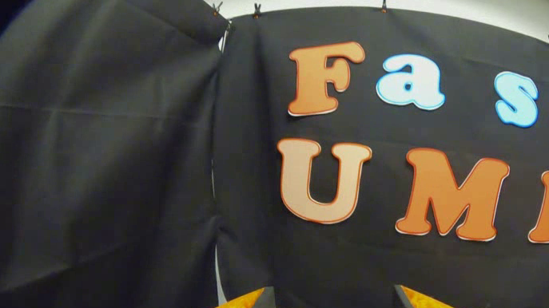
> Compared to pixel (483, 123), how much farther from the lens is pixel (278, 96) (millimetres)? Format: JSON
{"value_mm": 310}
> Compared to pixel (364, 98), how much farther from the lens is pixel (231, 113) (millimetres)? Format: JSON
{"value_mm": 209}
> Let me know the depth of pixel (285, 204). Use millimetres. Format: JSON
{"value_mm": 901}
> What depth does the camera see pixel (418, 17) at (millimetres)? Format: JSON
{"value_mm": 765}
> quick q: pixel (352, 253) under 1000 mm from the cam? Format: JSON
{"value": true}
